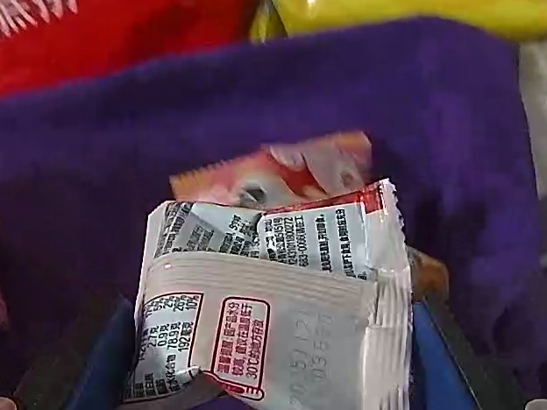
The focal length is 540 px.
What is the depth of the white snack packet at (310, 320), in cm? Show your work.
Physical span: about 5.7 cm
Endpoints: (136, 324), (409, 318)
Span in the image = sqrt((409 - 136)^2 + (324 - 318)^2) = 273 px
Distance = focal length * physical span / span in the image = 540 * 5.7 / 273 = 11.3 cm
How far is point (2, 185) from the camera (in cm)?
29.2
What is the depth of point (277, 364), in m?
0.097
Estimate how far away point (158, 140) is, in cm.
27.3
